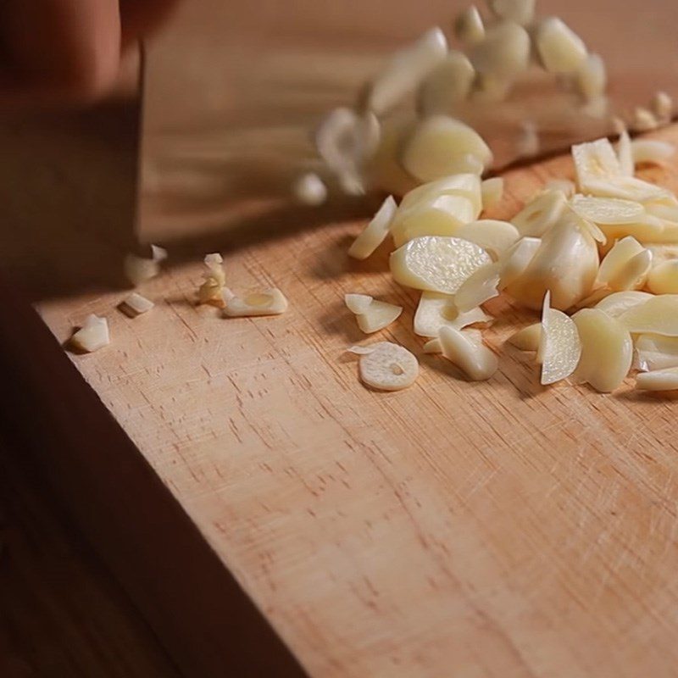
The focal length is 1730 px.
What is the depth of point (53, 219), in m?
0.328
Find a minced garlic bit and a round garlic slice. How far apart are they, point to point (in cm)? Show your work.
Minced garlic bit: at (386, 366), depth: about 30.8 cm
Round garlic slice: at (436, 263), depth: about 32.5 cm
Gap in the image plane: about 2.2 cm
Depth gap = 32.5 - 30.8 = 1.7 cm
Straight-line distance = sqrt(gap in the image plane^2 + depth gap^2) = sqrt(2.2^2 + 1.7^2) = 2.8 cm
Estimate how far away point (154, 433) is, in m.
0.293
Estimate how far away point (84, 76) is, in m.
0.296
